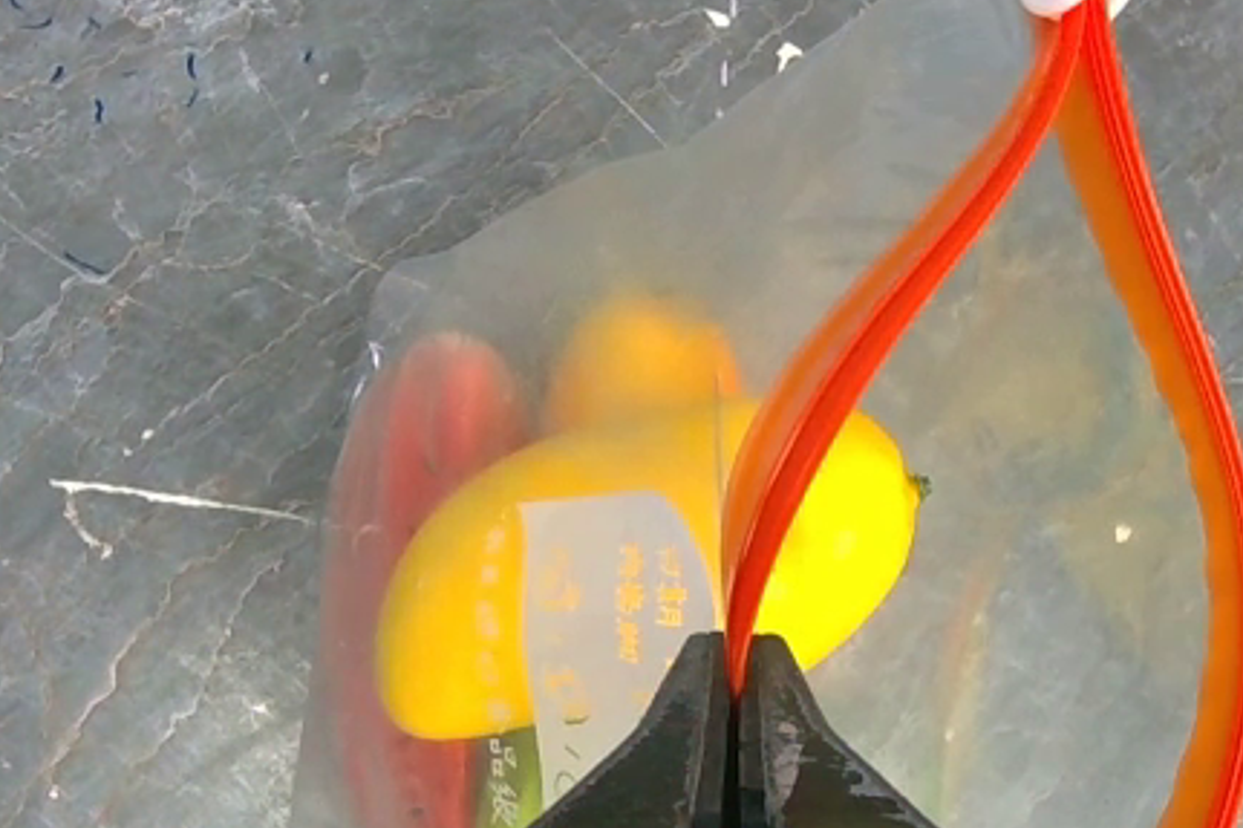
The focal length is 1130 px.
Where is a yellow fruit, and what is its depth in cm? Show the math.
Pixel: (641, 356)
Opposite edges: (553, 371), (726, 338)
Size in pixels = √((726 - 553)² + (371 - 338)²) = 176 px
True size ≈ 5.6 cm
Distance from the camera = focal length × true size / size in pixels = 1130 × 5.6 / 176 = 36.0 cm
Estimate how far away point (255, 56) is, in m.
0.32
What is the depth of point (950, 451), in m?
0.38
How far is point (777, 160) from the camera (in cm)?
36.3
